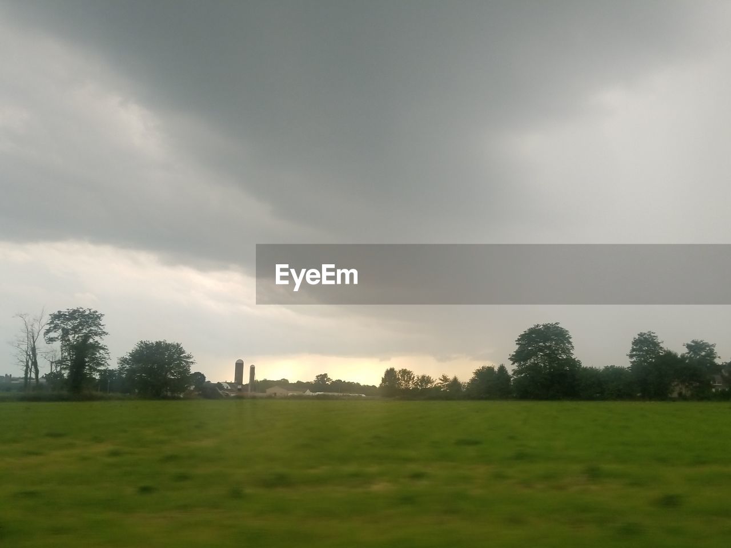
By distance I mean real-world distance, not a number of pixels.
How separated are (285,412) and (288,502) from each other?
21348 mm

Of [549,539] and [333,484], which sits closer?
[549,539]

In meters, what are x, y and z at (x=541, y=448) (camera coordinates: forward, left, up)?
(14.63, -4.44, -4.41)

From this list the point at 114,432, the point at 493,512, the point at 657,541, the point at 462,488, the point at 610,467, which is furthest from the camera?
the point at 114,432

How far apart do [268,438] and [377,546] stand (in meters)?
10.6

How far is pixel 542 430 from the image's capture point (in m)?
19.3

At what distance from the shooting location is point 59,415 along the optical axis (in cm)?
2552

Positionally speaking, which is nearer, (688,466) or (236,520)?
(236,520)

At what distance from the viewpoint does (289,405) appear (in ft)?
133

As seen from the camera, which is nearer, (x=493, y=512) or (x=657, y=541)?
(x=657, y=541)

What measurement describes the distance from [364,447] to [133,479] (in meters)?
6.15

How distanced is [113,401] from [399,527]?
1973 inches

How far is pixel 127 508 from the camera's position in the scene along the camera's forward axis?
8.51 metres

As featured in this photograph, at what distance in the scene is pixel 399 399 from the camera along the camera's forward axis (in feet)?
243

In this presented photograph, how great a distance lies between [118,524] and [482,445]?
32.8ft

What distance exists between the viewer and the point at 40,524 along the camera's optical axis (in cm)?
749

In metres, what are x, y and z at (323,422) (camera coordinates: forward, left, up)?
(22.81, 1.65, -5.84)

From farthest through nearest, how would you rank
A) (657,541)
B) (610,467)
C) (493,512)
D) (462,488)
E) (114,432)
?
(114,432)
(610,467)
(462,488)
(493,512)
(657,541)

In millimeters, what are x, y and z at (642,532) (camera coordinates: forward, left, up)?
(7148, -3423, -3198)

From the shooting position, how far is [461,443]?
1571 centimetres

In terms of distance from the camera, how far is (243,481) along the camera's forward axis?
10.6 meters

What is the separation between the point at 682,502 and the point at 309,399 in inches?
2091

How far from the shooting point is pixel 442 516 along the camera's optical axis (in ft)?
26.6
